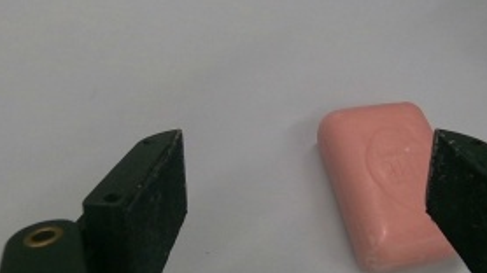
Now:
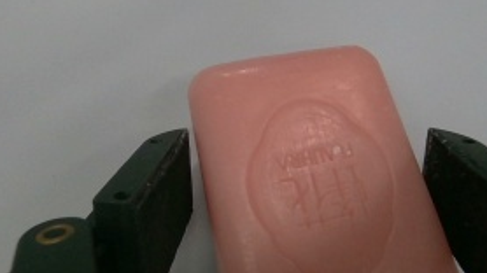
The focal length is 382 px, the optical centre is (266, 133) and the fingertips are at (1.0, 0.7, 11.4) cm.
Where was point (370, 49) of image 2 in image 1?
[415, 103]
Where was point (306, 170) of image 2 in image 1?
[394, 158]
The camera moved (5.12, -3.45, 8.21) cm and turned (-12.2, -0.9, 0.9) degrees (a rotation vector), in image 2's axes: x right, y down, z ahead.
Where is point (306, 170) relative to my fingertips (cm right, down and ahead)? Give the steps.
In image 1: (394, 158)
Lens distortion: small
Without the rotation = (394, 158) rotated by (12.2, 0.9, -0.9) degrees = (402, 74)
Disparity in x = 402 - 306 = 96 px
Pixels from centre = 402 - 266 = 136 px
Depth = (focal length * move right - pixels from centre * move ahead) / disparity = (382 * 5.12 - 136 * 8.21) / 96 = (1955.84 - 1116.56) / 96 = 839.28 / 96 = 8.7 cm
Right of the camera = (x - centre x) * depth / focal length = (306 - 266) * 8.7 / 382 = 0.9 cm
Down from the camera = (y - centre y) * depth / focal length = (170 - 133) * 8.7 / 382 = 0.8 cm
From the fingertips = (right, down, depth) - fingertips = (0.9, 0.8, 8.7) - (1.0, 0.7, 11.4) = (-0.1, 0.1, -2.7) cm
Between the fingers? maybe
